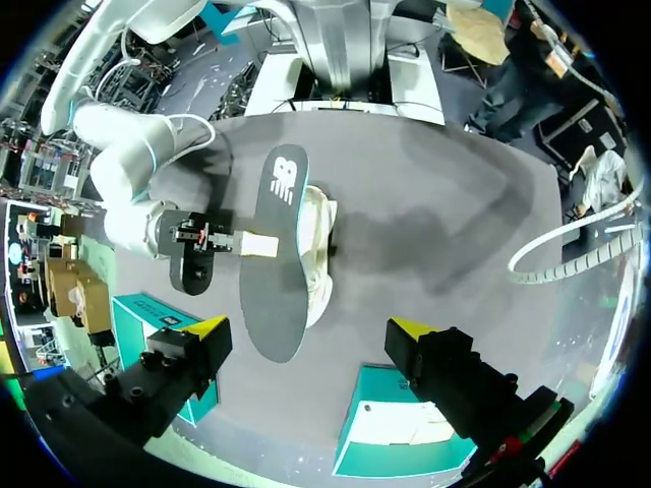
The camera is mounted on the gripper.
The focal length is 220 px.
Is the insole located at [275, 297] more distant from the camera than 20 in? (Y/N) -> N.
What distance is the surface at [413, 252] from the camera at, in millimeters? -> 436 mm.
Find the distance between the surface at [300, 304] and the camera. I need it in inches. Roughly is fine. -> 9 in.
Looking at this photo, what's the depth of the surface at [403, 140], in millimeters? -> 452 mm.
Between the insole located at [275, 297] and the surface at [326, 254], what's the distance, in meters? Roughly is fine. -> 0.17 m.
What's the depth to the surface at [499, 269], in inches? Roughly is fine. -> 15 in.
